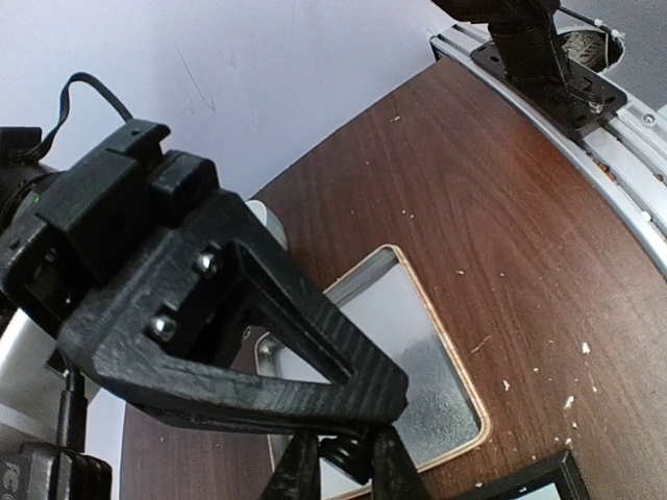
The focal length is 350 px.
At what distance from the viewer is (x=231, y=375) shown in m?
0.077

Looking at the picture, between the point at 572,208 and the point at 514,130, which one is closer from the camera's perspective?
the point at 572,208

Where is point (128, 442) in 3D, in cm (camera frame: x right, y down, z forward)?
(-34.1, 28.9, 43.6)

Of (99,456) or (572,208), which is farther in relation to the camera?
(99,456)

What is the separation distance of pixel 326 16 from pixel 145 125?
431 millimetres

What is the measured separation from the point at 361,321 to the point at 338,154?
0.236 meters

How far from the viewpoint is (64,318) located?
7.2 centimetres

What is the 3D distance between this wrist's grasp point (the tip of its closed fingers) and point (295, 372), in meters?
0.214

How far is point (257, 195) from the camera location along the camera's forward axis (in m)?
0.519

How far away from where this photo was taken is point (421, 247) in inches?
11.01

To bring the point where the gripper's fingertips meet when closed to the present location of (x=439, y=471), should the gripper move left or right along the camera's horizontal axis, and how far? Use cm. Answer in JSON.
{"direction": "right", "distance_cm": 5.9}

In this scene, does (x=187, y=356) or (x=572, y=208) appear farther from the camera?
(x=572, y=208)

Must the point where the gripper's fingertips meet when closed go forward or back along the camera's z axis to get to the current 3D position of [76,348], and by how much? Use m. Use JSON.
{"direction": "back", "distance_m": 0.028}

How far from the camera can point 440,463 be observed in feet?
0.607

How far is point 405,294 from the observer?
26.8 centimetres

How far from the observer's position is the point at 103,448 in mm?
440

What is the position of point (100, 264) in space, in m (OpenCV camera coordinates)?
(-0.061, 0.001, 0.075)

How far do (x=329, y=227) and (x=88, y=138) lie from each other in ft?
1.476

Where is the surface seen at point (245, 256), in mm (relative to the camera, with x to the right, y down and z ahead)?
(-28, -1, 99)

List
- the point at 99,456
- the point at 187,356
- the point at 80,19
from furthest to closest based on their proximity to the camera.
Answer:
the point at 99,456 > the point at 80,19 > the point at 187,356

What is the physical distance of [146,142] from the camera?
0.086 meters

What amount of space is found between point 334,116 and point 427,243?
325 millimetres

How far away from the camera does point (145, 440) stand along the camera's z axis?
1.335 feet

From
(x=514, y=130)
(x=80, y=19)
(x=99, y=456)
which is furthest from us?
(x=99, y=456)

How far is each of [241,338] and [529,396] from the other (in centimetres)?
16.5

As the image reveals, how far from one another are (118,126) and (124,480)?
1.831 feet

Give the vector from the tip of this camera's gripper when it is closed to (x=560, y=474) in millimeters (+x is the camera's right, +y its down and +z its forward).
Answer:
(109, 55, 38)
